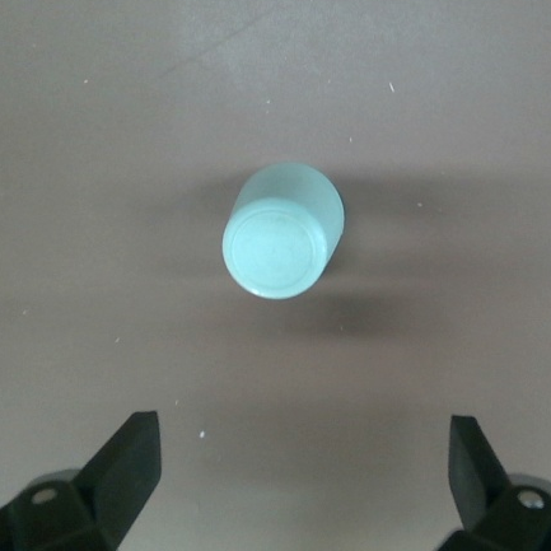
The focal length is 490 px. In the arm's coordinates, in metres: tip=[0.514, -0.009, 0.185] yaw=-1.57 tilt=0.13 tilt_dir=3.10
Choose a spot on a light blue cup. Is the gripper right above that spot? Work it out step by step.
Light blue cup: at (285, 223)
Where the gripper would land: (325, 266)
Offset right in the image ≈ -0.017 m
Offset up in the image ≈ 0.048 m
Image right, in the arm's axes = (cos(yaw), sin(yaw)) = (cos(-1.57), sin(-1.57)) = (0.001, -1.000)
Image up, in the arm's axes = (-sin(yaw), cos(yaw)) = (1.000, 0.001)
Move = offset right × image right + offset up × image up = -0.017 × (0.001, -1.000) + 0.048 × (1.000, 0.001) = (0.048, 0.017) m
Target = tip + move = (0.514, -0.009) + (0.048, 0.017) = (0.562, 0.008) m
Length of the move = √(0.048² + 0.017²) = 0.051 m
Lined up (within 0.02 m)? 0.051 ≥ 0.02, so no
